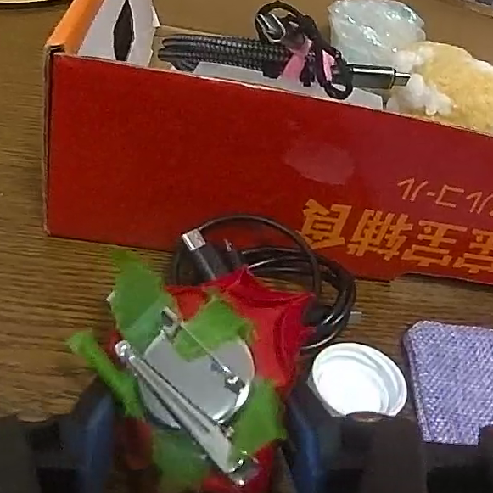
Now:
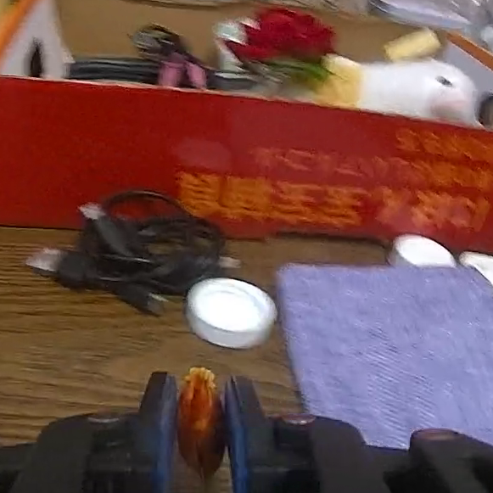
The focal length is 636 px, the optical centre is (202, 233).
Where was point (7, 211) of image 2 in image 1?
[82, 223]
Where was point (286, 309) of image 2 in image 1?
[419, 384]
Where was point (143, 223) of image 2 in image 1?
[253, 254]
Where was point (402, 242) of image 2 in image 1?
out of view
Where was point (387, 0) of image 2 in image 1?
out of view
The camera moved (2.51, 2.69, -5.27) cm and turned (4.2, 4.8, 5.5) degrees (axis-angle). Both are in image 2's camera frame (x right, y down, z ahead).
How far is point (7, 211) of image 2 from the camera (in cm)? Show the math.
Match in image 1: (82, 223)
Lens distortion: too large to triangulate
Estimated depth ≈ 26.9 cm
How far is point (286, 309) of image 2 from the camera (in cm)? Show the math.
Match in image 1: (419, 384)
Lens distortion: too large to triangulate
Estimated depth ≈ 24.7 cm
